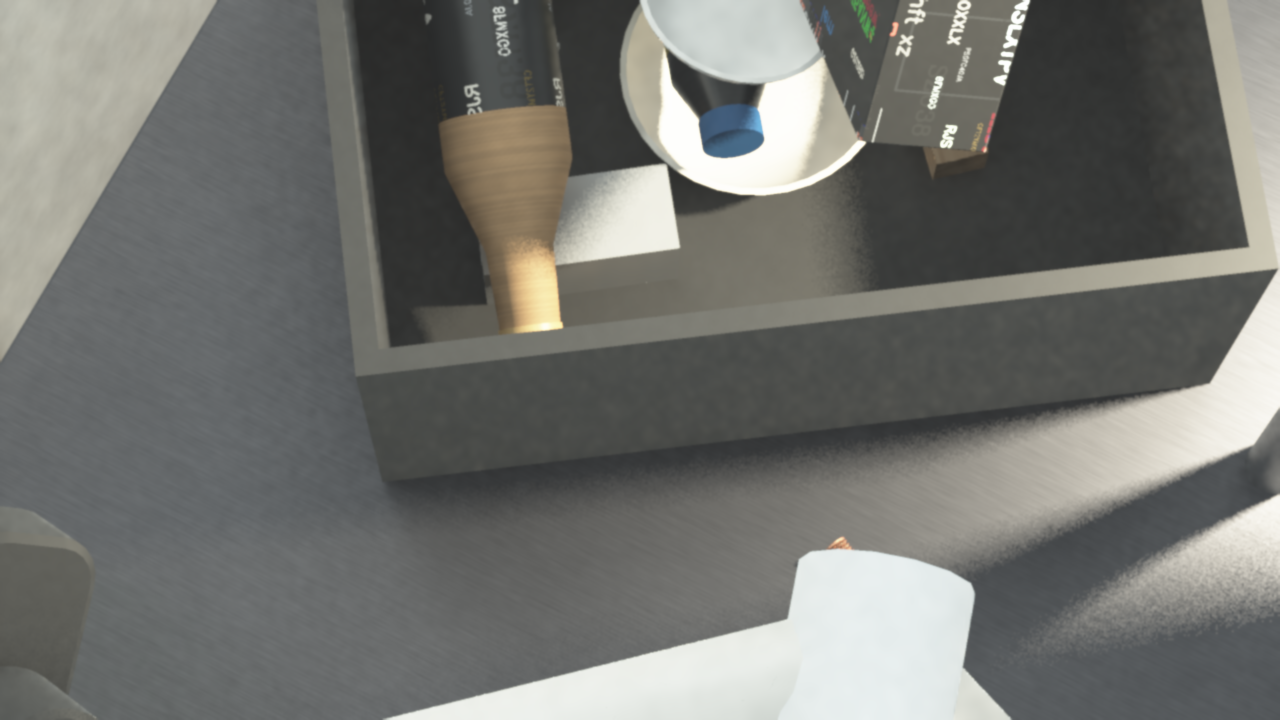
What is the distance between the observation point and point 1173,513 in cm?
154.9

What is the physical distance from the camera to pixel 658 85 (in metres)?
1.597

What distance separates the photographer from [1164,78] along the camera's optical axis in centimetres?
153.9

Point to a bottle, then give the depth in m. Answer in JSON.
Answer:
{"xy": [504, 142], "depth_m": 1.491}

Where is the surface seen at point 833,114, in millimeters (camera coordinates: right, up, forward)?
(95, 120, 1597)

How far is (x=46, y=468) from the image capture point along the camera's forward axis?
5.087ft

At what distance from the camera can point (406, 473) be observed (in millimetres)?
1541

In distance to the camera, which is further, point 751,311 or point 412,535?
point 412,535

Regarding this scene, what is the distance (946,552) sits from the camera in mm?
1542

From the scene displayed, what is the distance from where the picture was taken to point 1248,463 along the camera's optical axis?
1548mm

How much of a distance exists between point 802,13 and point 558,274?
0.553ft

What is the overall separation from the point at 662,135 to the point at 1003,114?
6.71 inches

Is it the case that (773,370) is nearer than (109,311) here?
Yes

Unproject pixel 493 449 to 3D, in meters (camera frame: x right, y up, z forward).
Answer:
(-0.068, -0.042, 1.521)

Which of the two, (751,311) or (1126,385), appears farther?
(1126,385)

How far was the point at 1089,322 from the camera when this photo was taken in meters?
1.447

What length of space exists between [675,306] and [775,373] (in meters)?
0.125

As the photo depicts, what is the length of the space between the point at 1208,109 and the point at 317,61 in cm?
44.5
